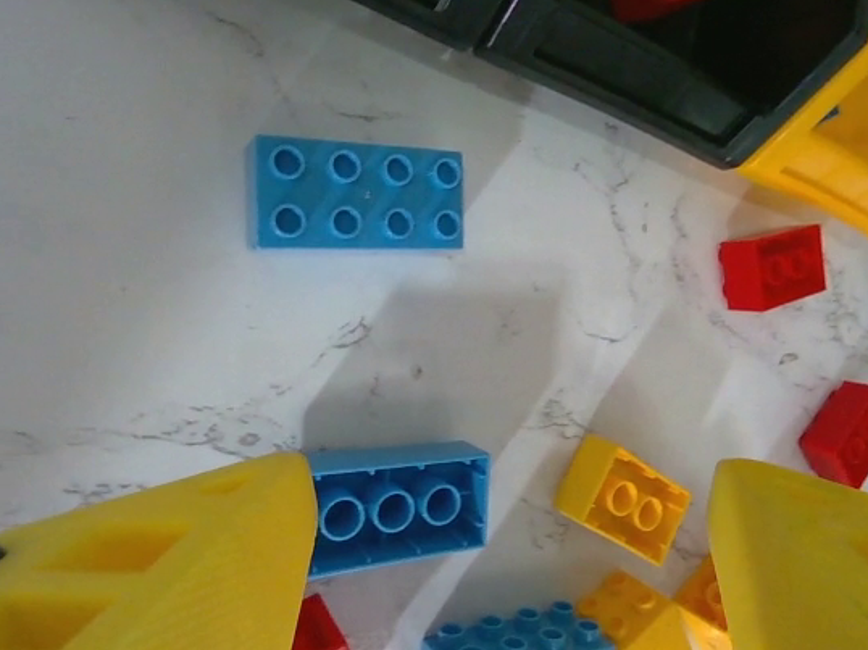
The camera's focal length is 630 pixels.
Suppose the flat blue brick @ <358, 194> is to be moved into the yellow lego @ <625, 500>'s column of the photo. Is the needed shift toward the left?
no
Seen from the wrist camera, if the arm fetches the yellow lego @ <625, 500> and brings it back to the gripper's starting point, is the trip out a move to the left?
no
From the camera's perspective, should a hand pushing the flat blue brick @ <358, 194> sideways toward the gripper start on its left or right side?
left
